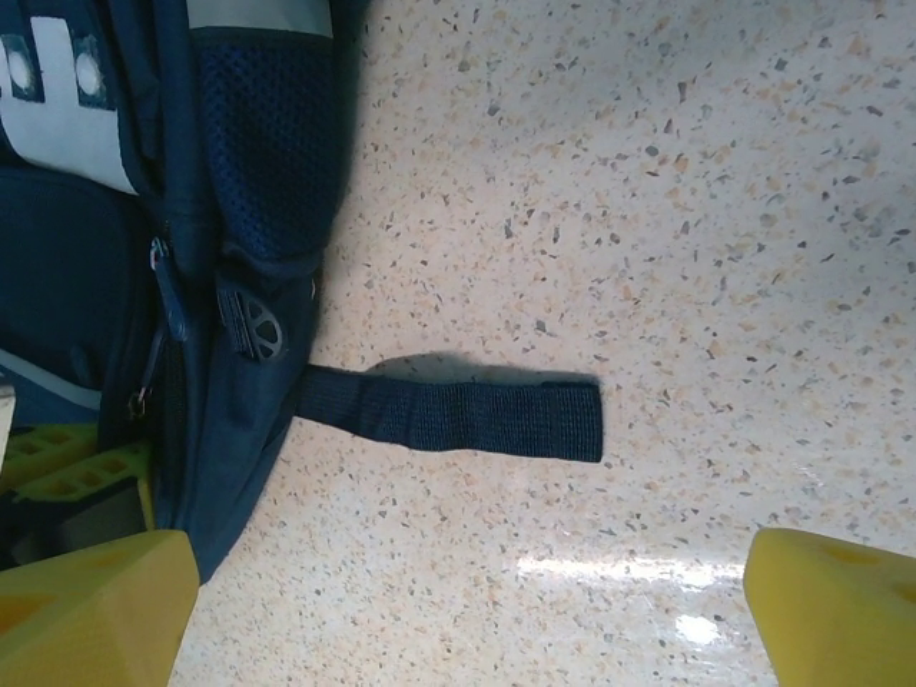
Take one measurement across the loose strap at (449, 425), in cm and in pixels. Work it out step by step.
Actual span: about 2.4 cm
Opposite edges: (448, 450), (451, 383)
Span in the image = sqrt((451 - 448)^2 + (450 - 383)^2) = 67 px
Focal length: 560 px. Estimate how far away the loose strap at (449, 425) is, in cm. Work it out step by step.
Distance = focal length * actual span / span in the image = 560 * 2.4 / 67 = 20.1 cm
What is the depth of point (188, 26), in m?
0.159
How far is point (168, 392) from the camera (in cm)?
21.7
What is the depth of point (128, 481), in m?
0.215
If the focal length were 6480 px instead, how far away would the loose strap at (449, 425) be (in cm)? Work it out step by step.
Distance = focal length * actual span / span in the image = 6480 * 2.4 / 67 = 232.1 cm
